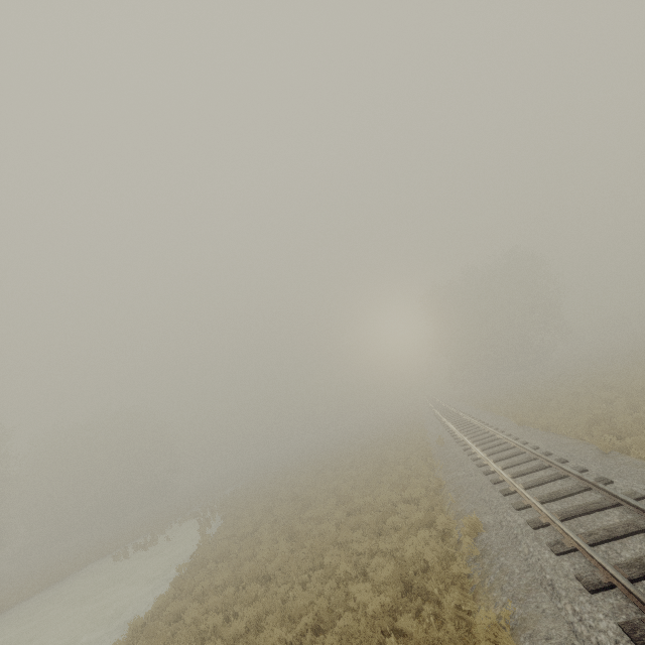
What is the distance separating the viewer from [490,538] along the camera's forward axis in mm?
8203

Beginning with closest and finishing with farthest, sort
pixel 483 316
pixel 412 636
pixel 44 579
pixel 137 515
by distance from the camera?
pixel 412 636, pixel 44 579, pixel 483 316, pixel 137 515

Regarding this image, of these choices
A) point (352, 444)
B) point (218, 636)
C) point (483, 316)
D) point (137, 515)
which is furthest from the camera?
point (137, 515)

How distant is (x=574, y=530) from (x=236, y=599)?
9.99 m

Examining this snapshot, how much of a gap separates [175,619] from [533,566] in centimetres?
1170

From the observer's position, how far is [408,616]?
6918mm

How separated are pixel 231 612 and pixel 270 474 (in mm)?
34951

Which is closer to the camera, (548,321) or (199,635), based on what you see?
(199,635)

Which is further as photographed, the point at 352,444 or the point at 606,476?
the point at 352,444

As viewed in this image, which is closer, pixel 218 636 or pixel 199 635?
pixel 218 636

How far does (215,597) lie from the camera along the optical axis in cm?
1063

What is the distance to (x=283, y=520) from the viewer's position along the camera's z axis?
59.2 ft

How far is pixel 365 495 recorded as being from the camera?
54.5ft

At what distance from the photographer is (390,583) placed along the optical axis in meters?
8.53

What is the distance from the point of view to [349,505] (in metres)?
15.2
